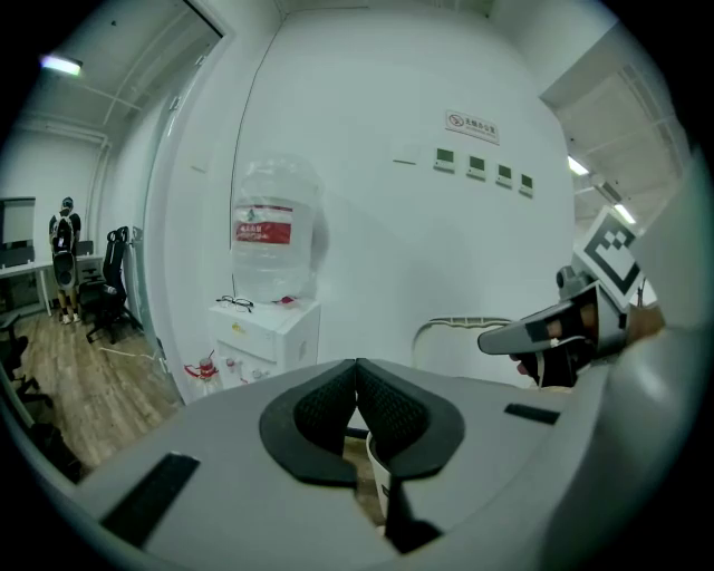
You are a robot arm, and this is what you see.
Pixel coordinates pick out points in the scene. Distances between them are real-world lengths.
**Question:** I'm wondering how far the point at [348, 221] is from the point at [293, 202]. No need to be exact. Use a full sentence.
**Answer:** Taking depth into account, the point at [293, 202] and the point at [348, 221] are 0.23 m apart.

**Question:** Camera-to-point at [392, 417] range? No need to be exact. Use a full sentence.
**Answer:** The estimated depth of the point at [392, 417] from the camera is 0.07 m.

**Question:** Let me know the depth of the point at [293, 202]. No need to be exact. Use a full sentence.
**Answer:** The image puts the point at [293, 202] at a depth of 0.42 m.

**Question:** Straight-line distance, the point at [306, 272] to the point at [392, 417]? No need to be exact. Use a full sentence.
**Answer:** Taking depth into account, the point at [306, 272] and the point at [392, 417] are 0.51 m apart.

